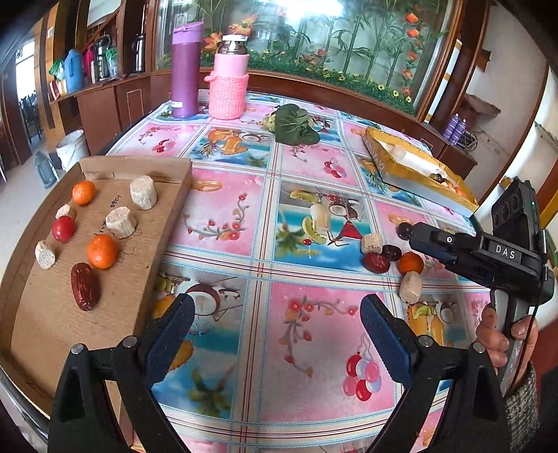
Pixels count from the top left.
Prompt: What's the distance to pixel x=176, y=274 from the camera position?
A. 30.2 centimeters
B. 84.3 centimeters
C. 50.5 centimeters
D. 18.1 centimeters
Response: D.

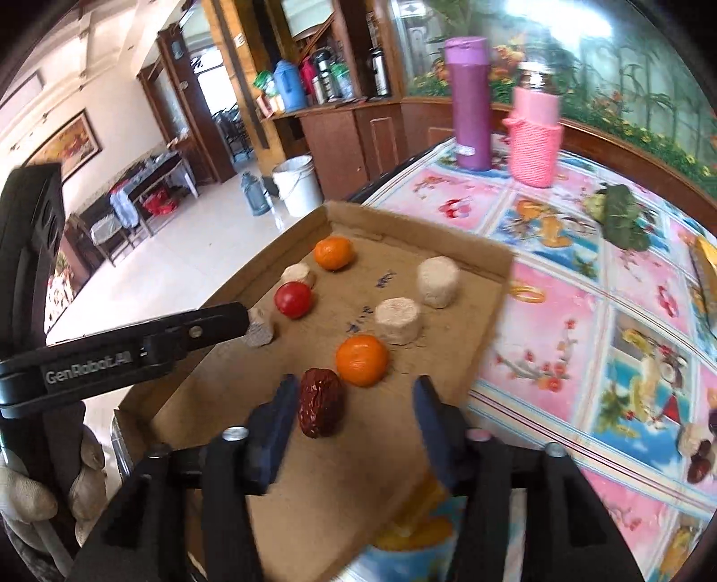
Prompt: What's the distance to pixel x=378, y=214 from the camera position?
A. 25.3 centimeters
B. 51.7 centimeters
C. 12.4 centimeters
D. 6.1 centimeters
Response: A.

